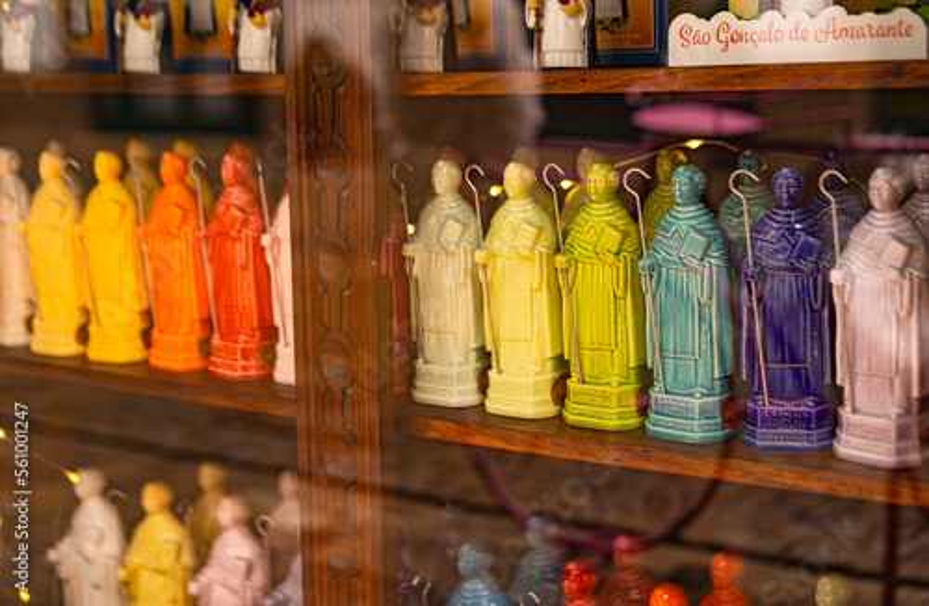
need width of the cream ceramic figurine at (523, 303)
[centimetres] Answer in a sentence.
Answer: I'd estimate 4.8 cm.
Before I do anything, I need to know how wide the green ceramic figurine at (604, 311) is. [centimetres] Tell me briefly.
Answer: Around 4.9 cm across.
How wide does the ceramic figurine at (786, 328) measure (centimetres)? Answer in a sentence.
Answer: I'd put it at 5.1 cm.
